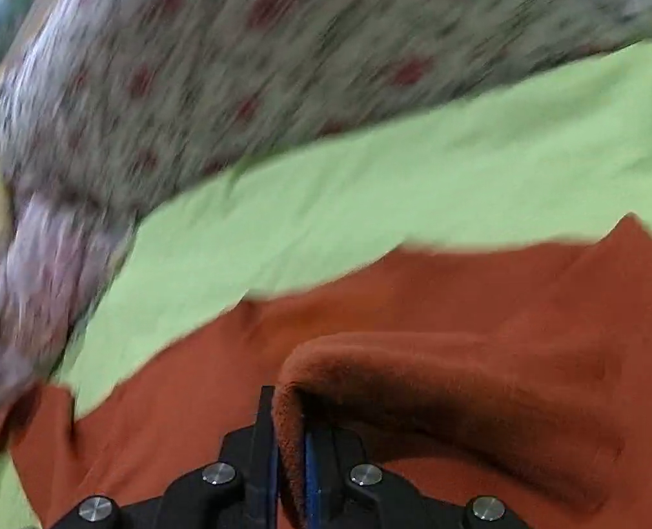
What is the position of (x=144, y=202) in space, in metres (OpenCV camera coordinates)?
(-0.252, -0.091, 0.514)

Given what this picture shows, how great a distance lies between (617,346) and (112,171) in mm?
562

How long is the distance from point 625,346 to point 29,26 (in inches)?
37.71

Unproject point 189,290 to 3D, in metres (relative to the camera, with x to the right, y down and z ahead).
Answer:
(-0.137, 0.025, 0.384)

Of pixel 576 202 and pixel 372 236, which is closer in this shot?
pixel 576 202

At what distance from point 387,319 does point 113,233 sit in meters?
0.469

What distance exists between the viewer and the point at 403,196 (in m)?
0.299

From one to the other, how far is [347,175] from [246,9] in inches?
6.96

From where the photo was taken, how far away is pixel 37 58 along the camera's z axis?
1.249ft

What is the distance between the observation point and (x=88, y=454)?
0.976 feet

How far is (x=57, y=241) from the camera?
493 millimetres

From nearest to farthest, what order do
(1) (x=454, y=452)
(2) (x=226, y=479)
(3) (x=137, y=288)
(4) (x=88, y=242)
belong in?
(2) (x=226, y=479) → (1) (x=454, y=452) → (3) (x=137, y=288) → (4) (x=88, y=242)

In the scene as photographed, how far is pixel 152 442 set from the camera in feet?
0.814

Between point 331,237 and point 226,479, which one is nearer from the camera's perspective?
point 226,479

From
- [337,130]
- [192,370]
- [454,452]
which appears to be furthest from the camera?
[337,130]

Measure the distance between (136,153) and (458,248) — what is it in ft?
1.315

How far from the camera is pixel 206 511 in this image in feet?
0.202

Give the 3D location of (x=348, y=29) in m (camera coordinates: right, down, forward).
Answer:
(0.024, -0.201, 0.297)

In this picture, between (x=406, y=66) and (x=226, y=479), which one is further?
(x=406, y=66)

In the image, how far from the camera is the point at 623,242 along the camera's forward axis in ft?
0.492

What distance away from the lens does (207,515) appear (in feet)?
0.200

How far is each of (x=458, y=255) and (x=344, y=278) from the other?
8.4 centimetres

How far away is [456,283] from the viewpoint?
225 mm
